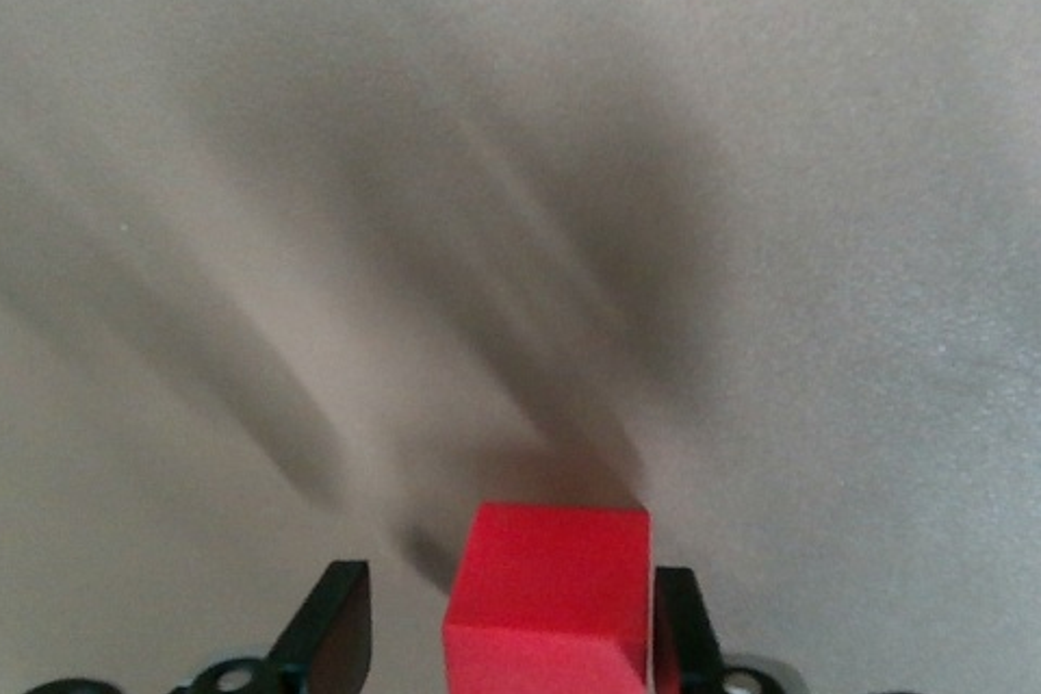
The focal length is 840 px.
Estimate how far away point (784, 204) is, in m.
0.129
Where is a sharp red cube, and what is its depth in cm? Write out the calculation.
Position in the image: (547, 625)
Edges: (445, 637), (647, 642)
Span in pixels = √((647 - 445)² + (642 - 637)²) = 202 px
True span ≈ 3.2 cm
Distance = focal length × true span / span in pixels = 840 × 3.2 / 202 = 13.3 cm
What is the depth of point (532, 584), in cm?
14.1
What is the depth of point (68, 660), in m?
0.195
